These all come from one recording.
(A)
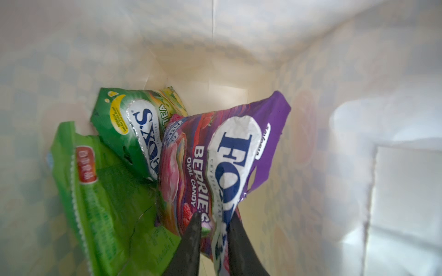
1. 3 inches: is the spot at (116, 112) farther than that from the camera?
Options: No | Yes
Yes
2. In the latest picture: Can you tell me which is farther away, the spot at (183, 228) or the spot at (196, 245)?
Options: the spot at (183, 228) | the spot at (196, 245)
the spot at (183, 228)
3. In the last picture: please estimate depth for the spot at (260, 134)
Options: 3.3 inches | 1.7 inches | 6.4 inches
3.3 inches
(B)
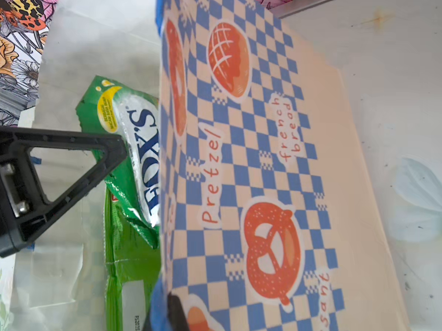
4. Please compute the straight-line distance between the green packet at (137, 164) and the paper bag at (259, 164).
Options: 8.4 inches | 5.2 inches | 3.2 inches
3.2 inches
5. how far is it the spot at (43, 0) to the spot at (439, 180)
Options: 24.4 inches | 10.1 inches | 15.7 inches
24.4 inches
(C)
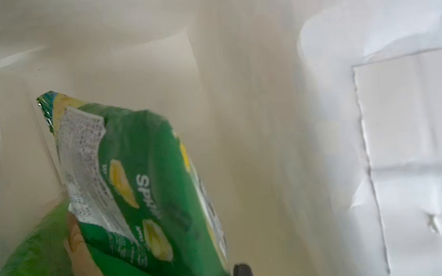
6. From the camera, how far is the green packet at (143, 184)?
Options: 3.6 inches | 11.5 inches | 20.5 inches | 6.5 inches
3.6 inches
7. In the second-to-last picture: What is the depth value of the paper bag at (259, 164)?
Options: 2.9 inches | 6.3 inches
6.3 inches
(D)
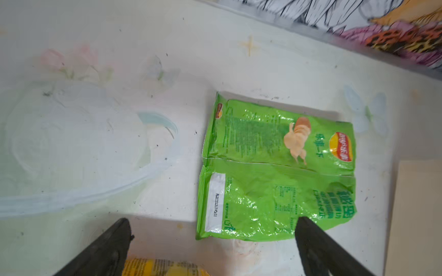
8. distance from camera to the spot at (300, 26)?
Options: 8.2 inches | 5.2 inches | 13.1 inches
13.1 inches
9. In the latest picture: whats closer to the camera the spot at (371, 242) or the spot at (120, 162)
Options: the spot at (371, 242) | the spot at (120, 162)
the spot at (120, 162)
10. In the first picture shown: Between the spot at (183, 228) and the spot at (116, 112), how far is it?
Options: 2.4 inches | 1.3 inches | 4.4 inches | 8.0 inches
4.4 inches
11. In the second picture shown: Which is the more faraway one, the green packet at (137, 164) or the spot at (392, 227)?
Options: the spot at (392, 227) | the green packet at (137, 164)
the spot at (392, 227)
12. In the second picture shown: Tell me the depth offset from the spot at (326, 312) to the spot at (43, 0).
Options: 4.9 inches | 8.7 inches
8.7 inches
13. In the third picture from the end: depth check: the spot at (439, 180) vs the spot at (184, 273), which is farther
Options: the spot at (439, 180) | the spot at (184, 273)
the spot at (439, 180)
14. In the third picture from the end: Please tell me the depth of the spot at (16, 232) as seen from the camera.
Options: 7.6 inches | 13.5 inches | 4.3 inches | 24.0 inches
4.3 inches
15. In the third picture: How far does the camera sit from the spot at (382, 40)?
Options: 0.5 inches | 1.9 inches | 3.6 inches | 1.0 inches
3.6 inches
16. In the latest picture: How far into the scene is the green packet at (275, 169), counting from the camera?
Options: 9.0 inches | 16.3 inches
9.0 inches
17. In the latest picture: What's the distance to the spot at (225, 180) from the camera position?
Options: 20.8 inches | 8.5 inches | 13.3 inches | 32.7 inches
8.5 inches
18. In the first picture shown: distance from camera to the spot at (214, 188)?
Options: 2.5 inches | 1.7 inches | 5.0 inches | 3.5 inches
3.5 inches
